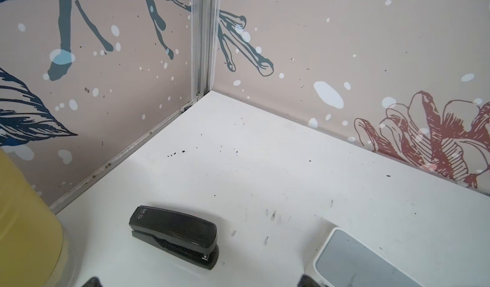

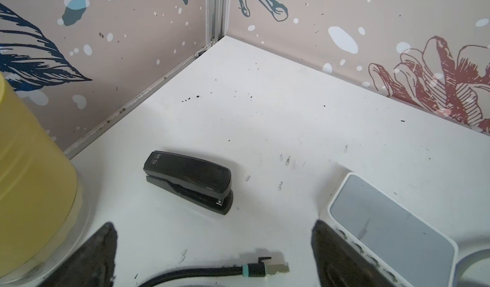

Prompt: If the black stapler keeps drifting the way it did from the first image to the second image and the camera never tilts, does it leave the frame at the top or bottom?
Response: Top

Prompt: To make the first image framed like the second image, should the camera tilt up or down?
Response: Down

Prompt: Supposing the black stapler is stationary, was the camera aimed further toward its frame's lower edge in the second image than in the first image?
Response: Yes

